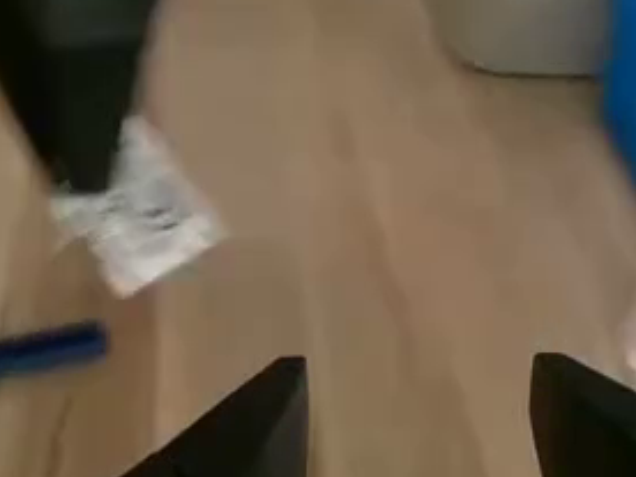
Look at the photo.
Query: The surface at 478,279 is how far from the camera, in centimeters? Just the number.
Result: 24.6
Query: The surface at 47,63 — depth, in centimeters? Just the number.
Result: 16.1
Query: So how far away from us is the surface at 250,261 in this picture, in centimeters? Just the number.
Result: 24.2
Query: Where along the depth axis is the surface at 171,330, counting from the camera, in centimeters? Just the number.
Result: 22.2
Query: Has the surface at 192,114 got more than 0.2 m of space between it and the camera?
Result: yes
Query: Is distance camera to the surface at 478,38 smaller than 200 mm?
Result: no
